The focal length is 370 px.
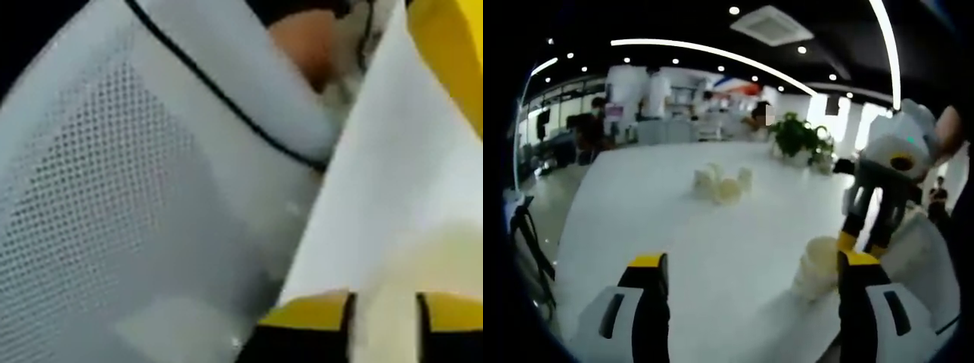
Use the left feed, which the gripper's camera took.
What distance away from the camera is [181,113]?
0.698 feet

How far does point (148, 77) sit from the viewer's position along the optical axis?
0.195 m

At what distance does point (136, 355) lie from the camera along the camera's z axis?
0.216 meters

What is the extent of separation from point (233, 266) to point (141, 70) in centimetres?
14.0

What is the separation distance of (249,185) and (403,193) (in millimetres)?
103

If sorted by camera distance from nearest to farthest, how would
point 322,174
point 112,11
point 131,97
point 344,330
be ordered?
1. point 344,330
2. point 112,11
3. point 131,97
4. point 322,174

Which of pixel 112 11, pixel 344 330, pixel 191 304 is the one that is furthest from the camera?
pixel 191 304

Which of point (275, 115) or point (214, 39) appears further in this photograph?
point (275, 115)

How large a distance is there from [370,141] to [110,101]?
0.569 ft

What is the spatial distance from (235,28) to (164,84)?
54 millimetres

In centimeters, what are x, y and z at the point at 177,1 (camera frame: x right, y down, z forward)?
(-4.1, -9.4, 18.4)

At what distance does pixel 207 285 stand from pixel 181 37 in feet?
0.510

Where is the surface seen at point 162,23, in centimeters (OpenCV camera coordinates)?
(-4.8, -8.1, 18.6)

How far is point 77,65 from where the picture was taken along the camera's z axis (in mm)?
172

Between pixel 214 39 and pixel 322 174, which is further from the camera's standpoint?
pixel 322 174

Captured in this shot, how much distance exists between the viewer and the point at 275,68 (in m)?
0.233

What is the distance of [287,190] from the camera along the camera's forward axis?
0.868 ft

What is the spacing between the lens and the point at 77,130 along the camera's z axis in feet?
0.602

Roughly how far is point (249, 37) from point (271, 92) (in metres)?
0.040

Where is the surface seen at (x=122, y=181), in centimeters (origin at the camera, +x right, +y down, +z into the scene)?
(-6.9, 0.2, 20.5)

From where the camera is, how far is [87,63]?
175 mm

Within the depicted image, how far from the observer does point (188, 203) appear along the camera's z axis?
0.761 feet

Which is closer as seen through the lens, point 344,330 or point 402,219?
point 344,330
